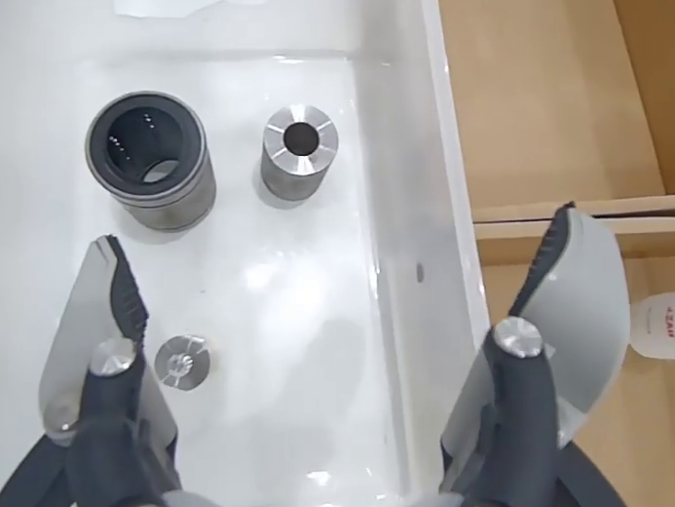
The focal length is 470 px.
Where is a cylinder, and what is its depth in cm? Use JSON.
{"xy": [300, 152], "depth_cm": 24.8}
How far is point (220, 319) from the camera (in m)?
0.26
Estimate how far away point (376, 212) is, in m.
0.28
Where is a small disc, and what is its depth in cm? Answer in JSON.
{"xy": [182, 362], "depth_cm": 20.7}
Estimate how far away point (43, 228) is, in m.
0.25
